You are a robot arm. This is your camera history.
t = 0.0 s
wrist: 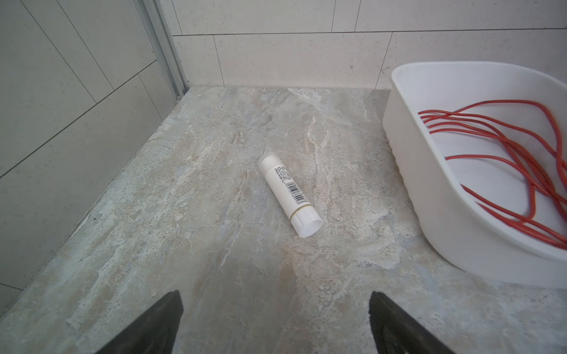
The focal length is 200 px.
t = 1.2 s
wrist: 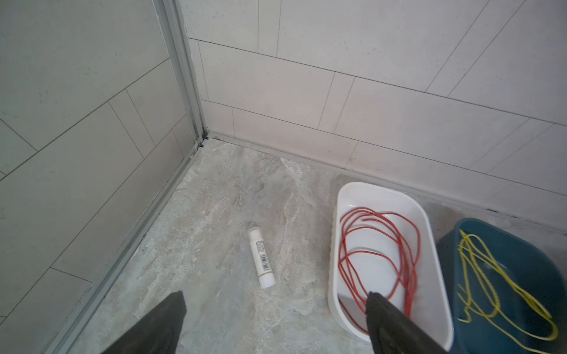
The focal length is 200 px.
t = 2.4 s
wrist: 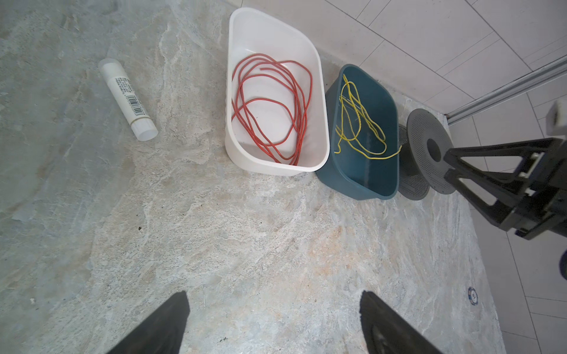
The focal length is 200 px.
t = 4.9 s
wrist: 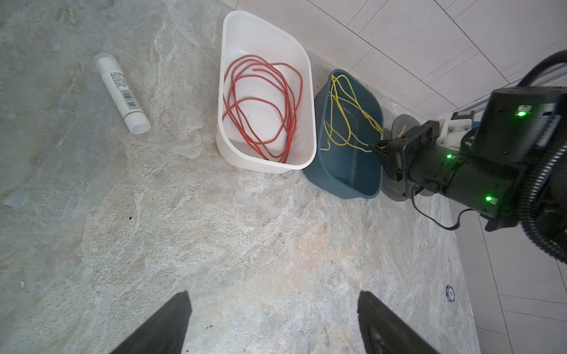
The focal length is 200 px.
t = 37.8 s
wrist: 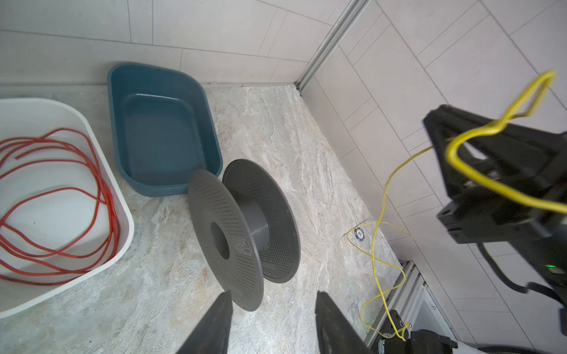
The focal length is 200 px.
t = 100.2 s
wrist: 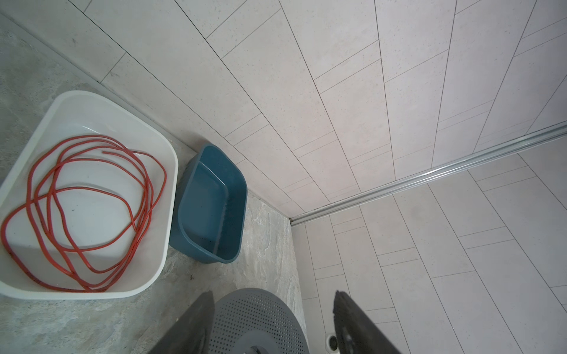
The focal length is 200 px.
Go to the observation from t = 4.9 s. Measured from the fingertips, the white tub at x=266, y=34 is 403 millimeters away.
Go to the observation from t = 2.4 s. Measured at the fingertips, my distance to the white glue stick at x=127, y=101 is 271 millimeters.
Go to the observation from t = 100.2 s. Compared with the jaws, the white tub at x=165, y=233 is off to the left.
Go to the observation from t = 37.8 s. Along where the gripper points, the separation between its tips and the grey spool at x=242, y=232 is 114 millimeters.
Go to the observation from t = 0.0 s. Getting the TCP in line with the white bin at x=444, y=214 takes 125 millimeters right and 8 millimeters up.
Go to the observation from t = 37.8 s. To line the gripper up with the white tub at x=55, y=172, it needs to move 329 millimeters left.
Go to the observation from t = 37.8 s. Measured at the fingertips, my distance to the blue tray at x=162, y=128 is 430 millimeters.
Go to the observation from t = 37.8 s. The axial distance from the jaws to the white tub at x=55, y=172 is 222 millimeters.
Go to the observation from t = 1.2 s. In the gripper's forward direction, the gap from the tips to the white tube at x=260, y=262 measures 182 millimeters.
